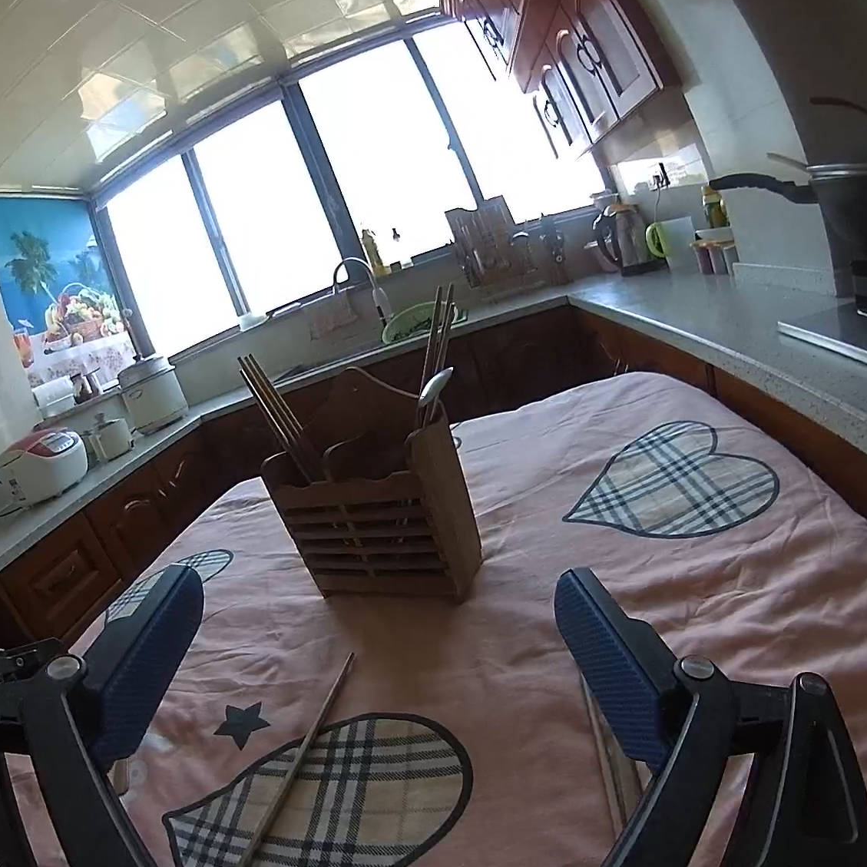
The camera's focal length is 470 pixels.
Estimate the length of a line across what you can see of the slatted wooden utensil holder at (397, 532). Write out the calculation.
Real size ≈ 18.7 cm
Edges: (335, 383), (398, 595)
Size in the image = √((398 - 335)² + (595 - 383)²) = 221 px
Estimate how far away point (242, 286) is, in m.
2.379
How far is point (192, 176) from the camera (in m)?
2.179
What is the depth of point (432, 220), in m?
2.082
